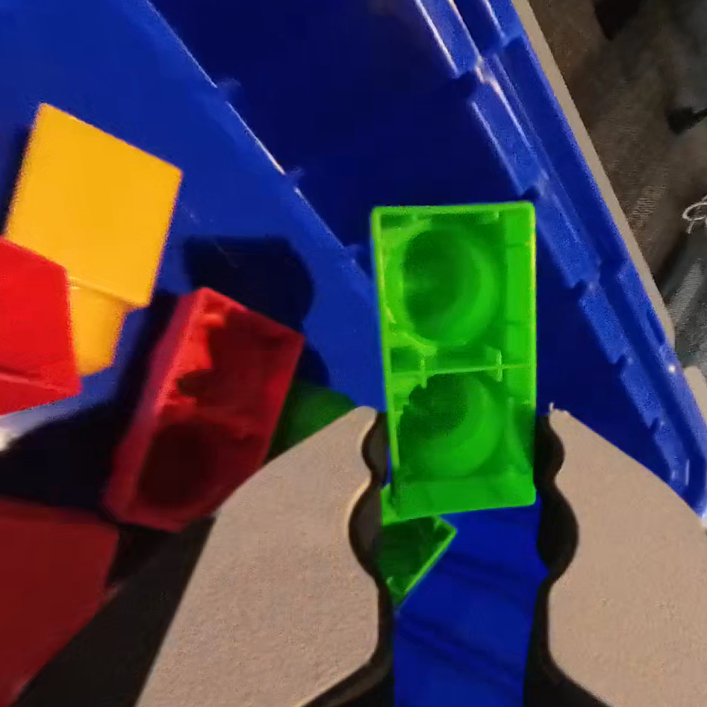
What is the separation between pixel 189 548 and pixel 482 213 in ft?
0.267

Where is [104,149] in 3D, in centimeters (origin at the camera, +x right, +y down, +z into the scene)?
(-5.8, -4.7, 17.2)

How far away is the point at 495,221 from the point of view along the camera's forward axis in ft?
0.410

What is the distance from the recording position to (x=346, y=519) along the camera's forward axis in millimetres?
93

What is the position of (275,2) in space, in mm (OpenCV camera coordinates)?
(-17, -88, 180)

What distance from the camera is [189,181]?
8.45 inches

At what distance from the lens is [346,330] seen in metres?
0.241

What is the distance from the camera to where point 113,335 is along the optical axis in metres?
0.176

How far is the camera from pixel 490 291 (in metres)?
0.126

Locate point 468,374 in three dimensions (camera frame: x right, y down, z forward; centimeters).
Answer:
(2.6, 0.5, 12.9)

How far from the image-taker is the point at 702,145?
1.719m

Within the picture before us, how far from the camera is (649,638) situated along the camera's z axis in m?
0.066

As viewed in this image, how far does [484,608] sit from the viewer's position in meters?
0.219
